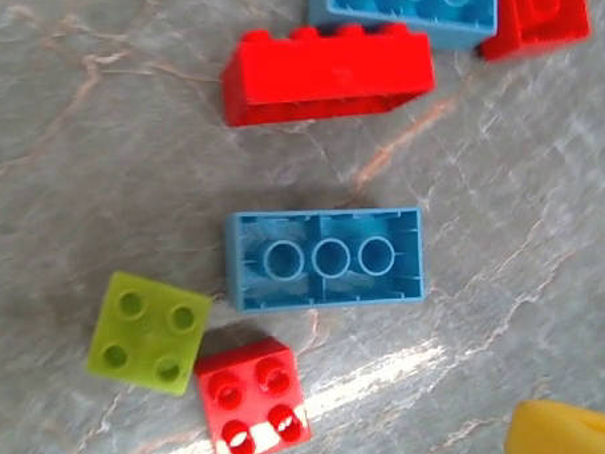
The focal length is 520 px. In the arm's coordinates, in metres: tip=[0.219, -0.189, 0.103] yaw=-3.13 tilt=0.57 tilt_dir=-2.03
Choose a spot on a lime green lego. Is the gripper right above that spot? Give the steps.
Lime green lego: at (150, 332)
Spot straight below the gripper: (186, 355)
Gap right in the picture: about -0.011 m
Gap up in the picture: about 0.008 m
Picture right, in the arm's axes = (cos(yaw), sin(yaw)) = (cos(-3.13), sin(-3.13)) = (-1.000, -0.012)
Picture up, in the arm's axes = (-sin(yaw), cos(yaw)) = (0.012, -1.000)
Move = gap right * picture right + gap up * picture up = -0.011 * (-1.000, -0.012) + 0.008 * (0.012, -1.000) = (0.011, -0.008) m
New position = tip + move = (0.219, -0.189) + (0.011, -0.008) = (0.230, -0.197) m
Length of the move = sqrt(0.011^2 + (-0.008)^2) = 0.014 m
Lined up (within 0.02 m)? 0.014 < 0.02, so yes
